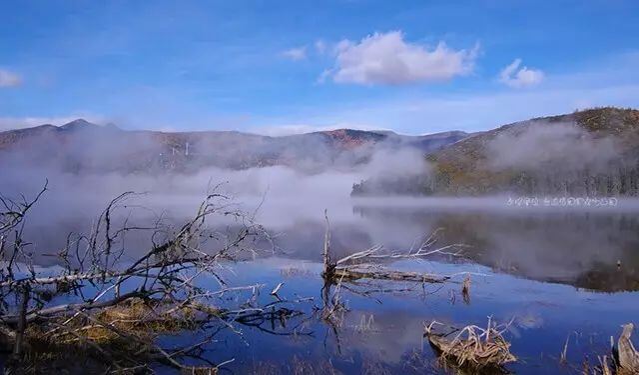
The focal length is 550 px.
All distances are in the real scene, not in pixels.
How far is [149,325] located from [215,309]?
7.34 ft

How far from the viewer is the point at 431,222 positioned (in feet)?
242

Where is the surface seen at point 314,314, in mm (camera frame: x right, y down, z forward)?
(-197, 4549, 19641)

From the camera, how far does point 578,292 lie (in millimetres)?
25562

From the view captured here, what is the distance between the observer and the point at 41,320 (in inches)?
504

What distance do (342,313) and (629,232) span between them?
169ft

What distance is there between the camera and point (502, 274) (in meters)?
30.9

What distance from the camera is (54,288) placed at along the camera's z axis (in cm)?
2289

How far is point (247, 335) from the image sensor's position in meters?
16.8

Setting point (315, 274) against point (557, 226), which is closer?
point (315, 274)

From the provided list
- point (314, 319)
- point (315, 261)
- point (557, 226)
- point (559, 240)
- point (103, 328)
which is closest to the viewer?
point (103, 328)

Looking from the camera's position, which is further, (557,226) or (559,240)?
(557,226)

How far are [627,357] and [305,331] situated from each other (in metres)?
8.96

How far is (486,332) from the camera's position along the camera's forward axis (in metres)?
13.7

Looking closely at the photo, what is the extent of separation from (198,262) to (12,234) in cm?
3990

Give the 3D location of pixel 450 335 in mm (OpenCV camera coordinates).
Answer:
(3990, 4491, 16641)

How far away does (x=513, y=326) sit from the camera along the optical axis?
18.4 metres

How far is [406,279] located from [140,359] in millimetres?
16295

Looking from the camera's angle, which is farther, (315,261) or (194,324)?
(315,261)

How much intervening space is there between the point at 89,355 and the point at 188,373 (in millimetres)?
2766

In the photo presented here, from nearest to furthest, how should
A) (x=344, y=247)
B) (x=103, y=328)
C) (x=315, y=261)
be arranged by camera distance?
(x=103, y=328) < (x=315, y=261) < (x=344, y=247)

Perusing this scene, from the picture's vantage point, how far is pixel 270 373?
13.3m

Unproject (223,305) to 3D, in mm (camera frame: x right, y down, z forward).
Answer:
(-3585, 4384, 20375)
